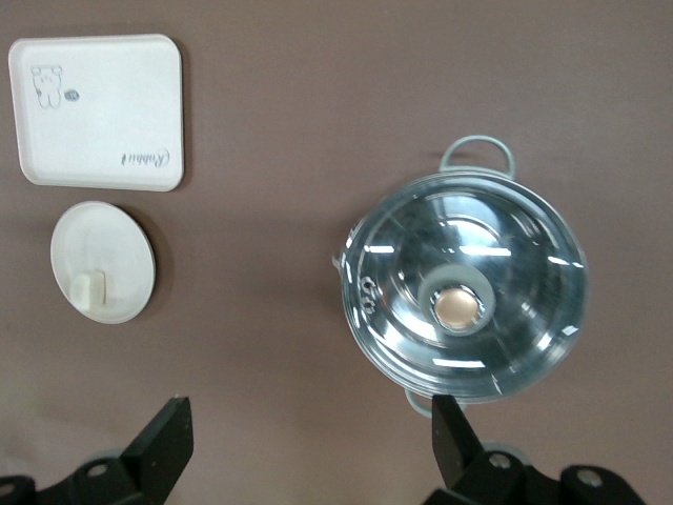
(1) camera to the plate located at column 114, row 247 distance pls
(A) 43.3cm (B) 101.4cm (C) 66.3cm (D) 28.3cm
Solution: (C) 66.3cm
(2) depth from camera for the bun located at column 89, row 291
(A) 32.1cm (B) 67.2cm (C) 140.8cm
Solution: (B) 67.2cm
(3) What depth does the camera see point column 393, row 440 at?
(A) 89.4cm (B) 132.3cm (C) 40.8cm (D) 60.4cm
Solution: (D) 60.4cm
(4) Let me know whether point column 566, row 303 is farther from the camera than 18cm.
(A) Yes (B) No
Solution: (A) Yes
